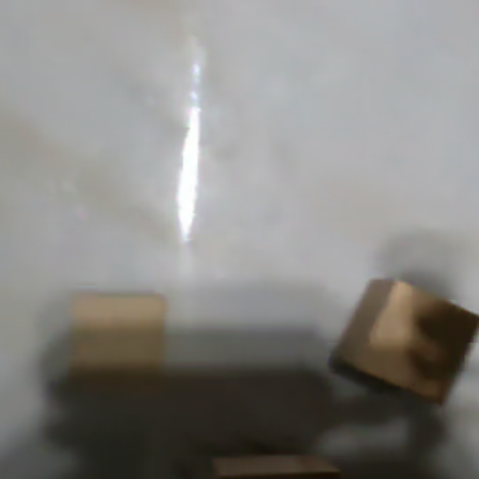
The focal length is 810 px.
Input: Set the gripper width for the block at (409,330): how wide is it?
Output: In reality, the block at (409,330) is 3.6 centimeters wide.
